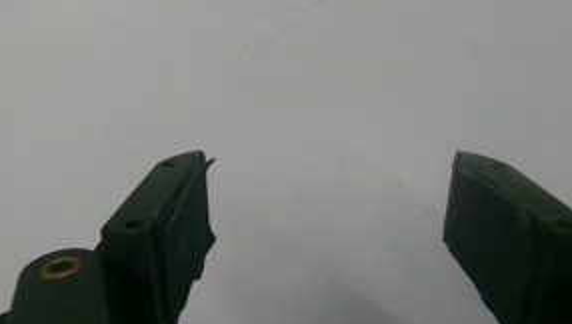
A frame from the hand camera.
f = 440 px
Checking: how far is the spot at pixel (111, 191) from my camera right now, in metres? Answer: 0.169 metres
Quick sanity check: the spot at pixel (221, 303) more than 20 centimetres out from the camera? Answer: No
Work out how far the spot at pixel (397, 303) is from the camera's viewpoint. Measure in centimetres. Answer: 12.4 centimetres
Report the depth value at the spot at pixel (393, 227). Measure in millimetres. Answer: 141 millimetres
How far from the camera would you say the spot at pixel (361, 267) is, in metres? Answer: 0.133 metres
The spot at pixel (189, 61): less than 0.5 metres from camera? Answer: Yes
